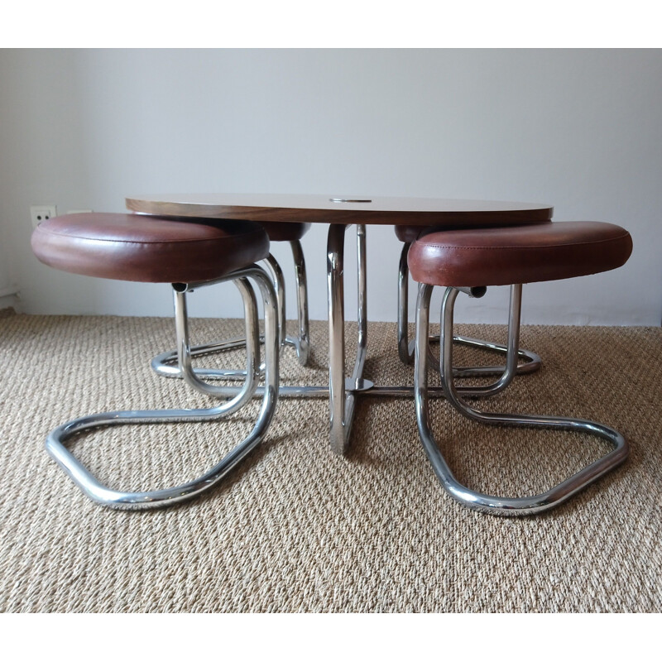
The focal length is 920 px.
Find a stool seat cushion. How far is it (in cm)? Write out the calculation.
Position in the image: (147, 247)
Edge pixels: (31, 242), (268, 250)
Apparent size = √((268 - 31)² + (250 - 242)²) = 237 px
Actual size ≈ 38.5 cm
Depth = focal length · actual size / apparent size = 920 · 38.5 / 237 = 149.5 cm
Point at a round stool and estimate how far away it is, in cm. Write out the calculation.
Position in the image: (510, 270)
Edge pixels: (503, 513), (510, 227)
Apparent size = √((510 - 503)² + (513 - 227)²) = 286 px
Actual size ≈ 47.1 cm
Depth = focal length · actual size / apparent size = 920 · 47.1 / 286 = 151.5 cm
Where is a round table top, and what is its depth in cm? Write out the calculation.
Position in the image: (341, 209)
Edge pixels: (126, 203), (549, 213)
Apparent size = √((549 - 126)² + (213 - 203)²) = 423 px
Actual size ≈ 73.5 cm
Depth = focal length · actual size / apparent size = 920 · 73.5 / 423 = 159.9 cm
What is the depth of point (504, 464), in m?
1.666
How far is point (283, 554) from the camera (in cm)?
141.6
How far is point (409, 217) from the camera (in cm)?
152.5
